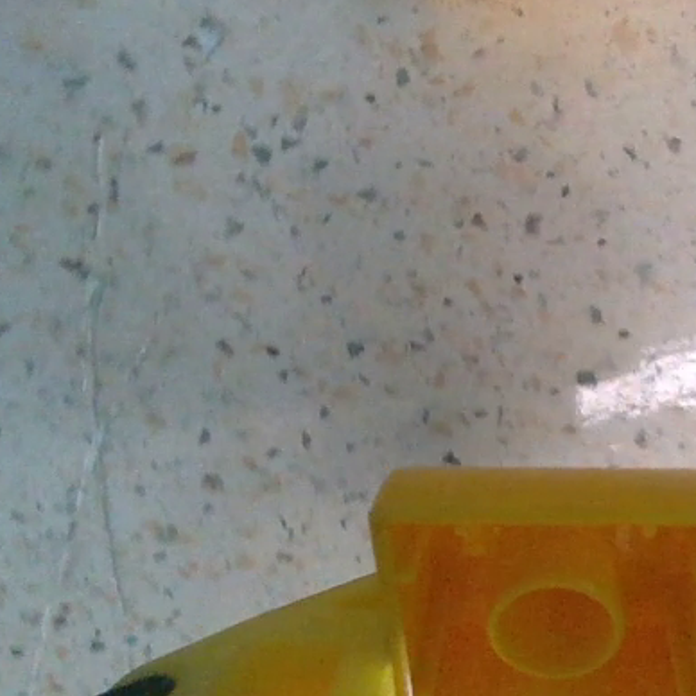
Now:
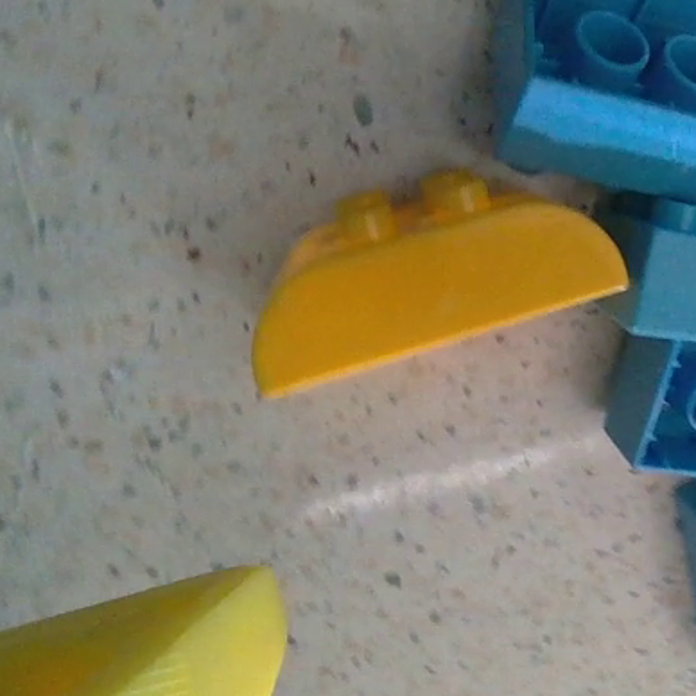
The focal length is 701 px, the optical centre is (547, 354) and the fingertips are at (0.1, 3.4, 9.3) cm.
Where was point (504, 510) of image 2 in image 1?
out of view
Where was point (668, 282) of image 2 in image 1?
out of view
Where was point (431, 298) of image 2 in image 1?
out of view
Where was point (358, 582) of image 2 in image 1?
[539, 380]
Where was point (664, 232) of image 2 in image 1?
out of view
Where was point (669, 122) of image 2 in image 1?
out of view
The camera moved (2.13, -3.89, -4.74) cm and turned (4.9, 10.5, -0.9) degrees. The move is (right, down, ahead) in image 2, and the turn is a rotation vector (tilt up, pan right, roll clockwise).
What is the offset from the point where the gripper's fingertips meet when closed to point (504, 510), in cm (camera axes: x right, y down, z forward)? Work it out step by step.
Same point in image 1: out of view, so can't triangulate
Estimated depth ≈ 16.7 cm
Right of the camera = (x − centre x) × depth / focal length = (504 − 547) × 16.7 / 701 = -1.0 cm
Down from the camera = (y − centre y) × depth / focal length = (510 − 354) × 16.7 / 701 = 3.7 cm
Offset = (right, down, depth) − fingertips = (-1.0, 3.7, 16.7) − (0.1, 3.4, 9.3) = (-1.1, 0.3, 7.4) cm
If I closed now, would that point be between the fingertips? no
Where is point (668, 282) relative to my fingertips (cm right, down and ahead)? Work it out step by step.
Same point in image 1: out of view, so can't triangulate
Estimated depth ≈ 12.2 cm
Right of the camera = (x − centre x) × depth / focal length = (668 − 547) × 12.2 / 701 = 2.1 cm
Down from the camera = (y − centre y) × depth / focal length = (282 − 354) × 12.2 / 701 = -1.3 cm
Offset = (right, down, depth) − fingertips = (2.1, -1.3, 12.2) − (0.1, 3.4, 9.3) = (2.0, -4.7, 2.9) cm
If I closed now, would that point be between the fingertips? no
